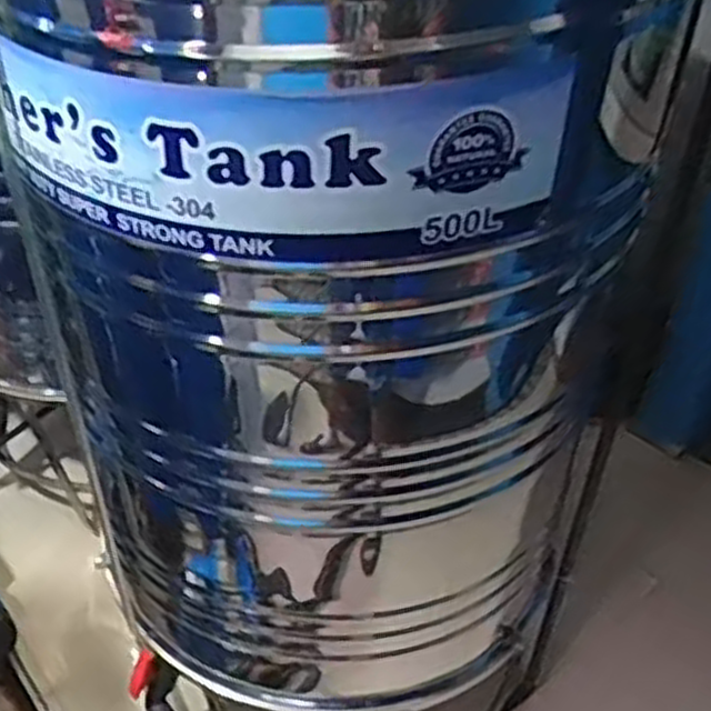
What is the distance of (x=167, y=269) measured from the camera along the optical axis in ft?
2.921

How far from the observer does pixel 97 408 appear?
108.1cm

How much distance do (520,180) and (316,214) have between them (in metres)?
0.194

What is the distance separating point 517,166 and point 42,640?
1.705 metres

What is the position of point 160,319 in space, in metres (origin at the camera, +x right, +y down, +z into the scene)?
(-0.215, -0.039, 0.917)

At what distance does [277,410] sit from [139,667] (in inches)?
27.39

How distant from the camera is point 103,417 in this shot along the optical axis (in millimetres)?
1086

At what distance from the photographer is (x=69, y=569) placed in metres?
2.131

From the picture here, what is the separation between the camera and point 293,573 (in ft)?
4.794

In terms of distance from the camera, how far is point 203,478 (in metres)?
1.049

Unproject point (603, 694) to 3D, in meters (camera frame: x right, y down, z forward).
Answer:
(0.537, 0.755, 2.006)

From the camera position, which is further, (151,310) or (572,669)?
(572,669)

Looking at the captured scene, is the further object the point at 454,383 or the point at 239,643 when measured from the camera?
the point at 454,383

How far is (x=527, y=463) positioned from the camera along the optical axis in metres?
1.179

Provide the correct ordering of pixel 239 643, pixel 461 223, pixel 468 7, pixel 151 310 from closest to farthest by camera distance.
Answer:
pixel 468 7
pixel 461 223
pixel 151 310
pixel 239 643

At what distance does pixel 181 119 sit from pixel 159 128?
0.023 m

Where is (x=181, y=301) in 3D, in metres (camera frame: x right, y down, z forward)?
(-0.187, -0.057, 0.896)

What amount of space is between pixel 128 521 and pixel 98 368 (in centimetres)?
30.0

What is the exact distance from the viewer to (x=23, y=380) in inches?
75.85

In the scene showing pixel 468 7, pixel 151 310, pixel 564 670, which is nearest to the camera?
pixel 468 7

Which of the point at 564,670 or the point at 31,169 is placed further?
the point at 564,670

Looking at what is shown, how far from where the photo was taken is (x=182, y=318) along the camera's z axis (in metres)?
0.914

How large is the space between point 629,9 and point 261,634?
93.9cm
